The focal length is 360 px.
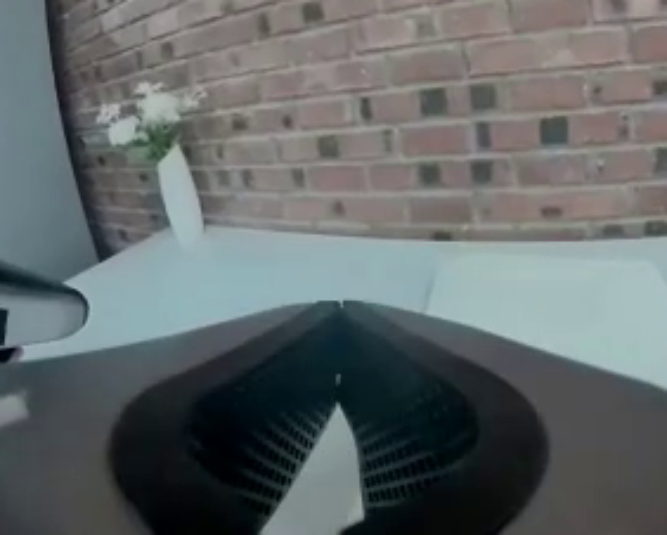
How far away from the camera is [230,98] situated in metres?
0.629

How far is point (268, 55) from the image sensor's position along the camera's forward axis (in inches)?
21.66

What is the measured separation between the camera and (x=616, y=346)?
34.5cm

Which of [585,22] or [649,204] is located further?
[649,204]

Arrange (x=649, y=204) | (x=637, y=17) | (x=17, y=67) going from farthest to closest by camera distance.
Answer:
1. (x=17, y=67)
2. (x=649, y=204)
3. (x=637, y=17)

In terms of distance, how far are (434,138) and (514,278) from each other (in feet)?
0.795

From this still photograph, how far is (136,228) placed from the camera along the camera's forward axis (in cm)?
97.5

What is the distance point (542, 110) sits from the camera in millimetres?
435

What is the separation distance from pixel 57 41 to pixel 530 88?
1258 mm

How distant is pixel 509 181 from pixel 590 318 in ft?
0.777

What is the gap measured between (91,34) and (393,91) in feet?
2.759

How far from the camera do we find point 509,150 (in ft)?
1.597

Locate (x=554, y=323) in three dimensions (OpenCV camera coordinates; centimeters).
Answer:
(25.7, 8.0, 40.1)

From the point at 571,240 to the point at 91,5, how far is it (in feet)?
3.976

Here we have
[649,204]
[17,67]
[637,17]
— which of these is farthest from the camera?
[17,67]

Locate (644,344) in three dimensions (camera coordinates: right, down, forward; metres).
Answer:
(0.328, 0.109, 0.331)

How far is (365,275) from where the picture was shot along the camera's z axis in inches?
22.35

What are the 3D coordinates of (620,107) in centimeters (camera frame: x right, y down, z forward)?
(41.7, -19.5, 38.8)

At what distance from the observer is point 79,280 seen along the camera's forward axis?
647 mm

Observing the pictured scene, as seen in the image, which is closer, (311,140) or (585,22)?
(585,22)

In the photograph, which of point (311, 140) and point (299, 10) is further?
point (311, 140)

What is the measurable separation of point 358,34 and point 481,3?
0.199 m

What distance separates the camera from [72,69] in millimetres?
798
